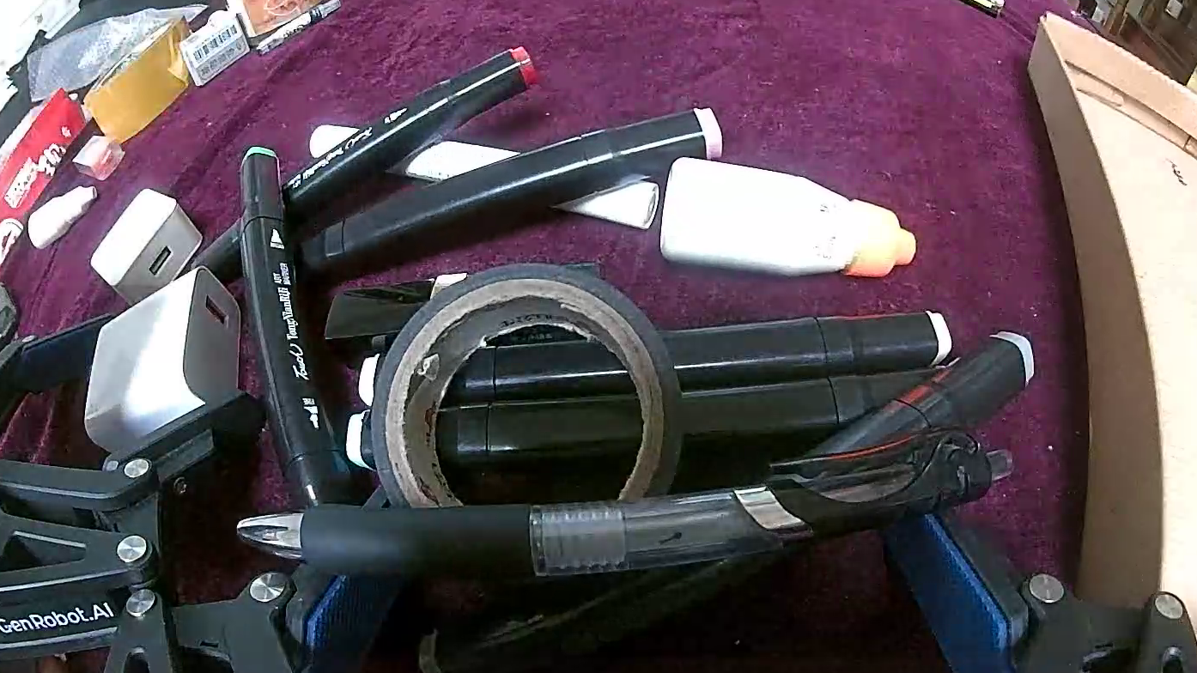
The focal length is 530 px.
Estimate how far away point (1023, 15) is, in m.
0.279
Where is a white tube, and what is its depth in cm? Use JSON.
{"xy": [631, 203], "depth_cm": 14.5}
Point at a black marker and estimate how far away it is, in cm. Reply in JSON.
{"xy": [316, 471], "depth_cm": 9.9}
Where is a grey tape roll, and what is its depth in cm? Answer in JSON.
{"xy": [498, 300], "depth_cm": 10.0}
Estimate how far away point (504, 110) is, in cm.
18.9
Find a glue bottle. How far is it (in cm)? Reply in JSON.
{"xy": [726, 215], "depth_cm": 12.3}
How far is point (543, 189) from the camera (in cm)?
13.5
